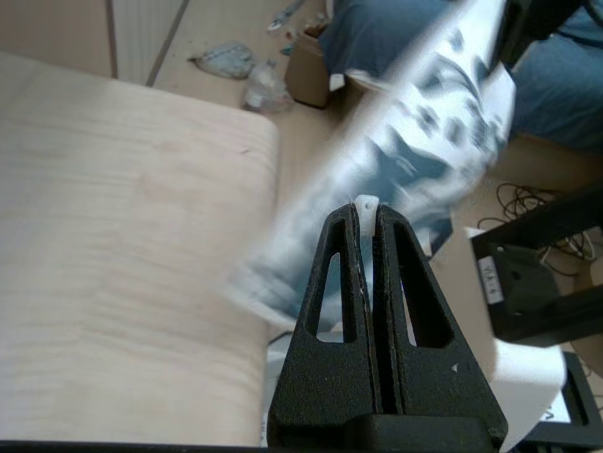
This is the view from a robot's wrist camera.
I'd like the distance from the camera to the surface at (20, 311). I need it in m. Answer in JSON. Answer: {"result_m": 0.285}
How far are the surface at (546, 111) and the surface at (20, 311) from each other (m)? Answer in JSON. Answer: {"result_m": 1.676}
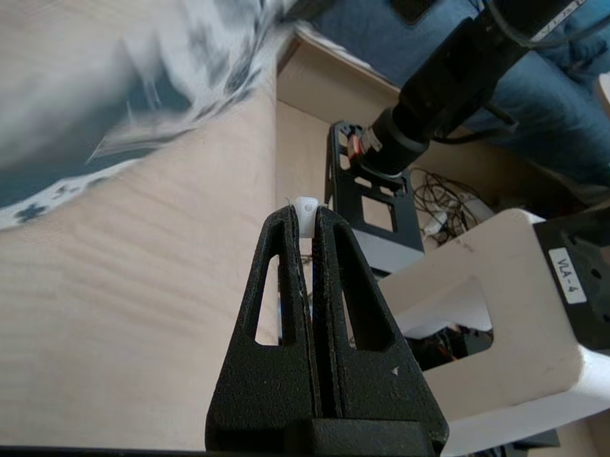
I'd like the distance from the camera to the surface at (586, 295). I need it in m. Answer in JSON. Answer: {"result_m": 0.279}
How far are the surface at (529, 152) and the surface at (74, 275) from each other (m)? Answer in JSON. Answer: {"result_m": 1.908}
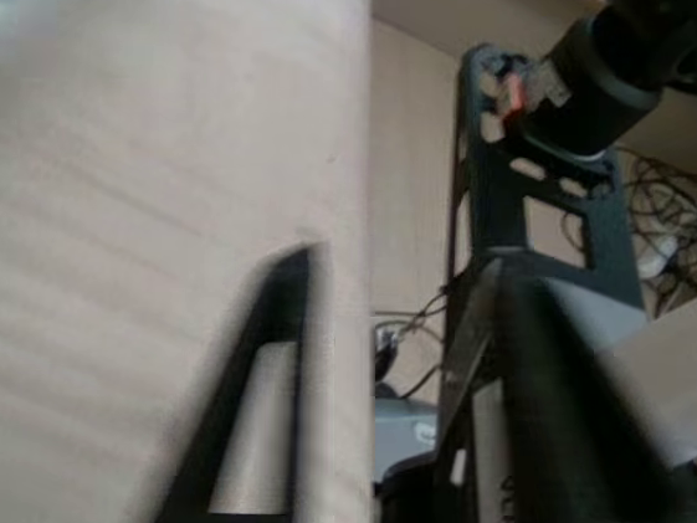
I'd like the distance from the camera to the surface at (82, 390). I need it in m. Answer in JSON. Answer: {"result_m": 0.183}
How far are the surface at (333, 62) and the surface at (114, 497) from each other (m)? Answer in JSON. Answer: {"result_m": 0.179}
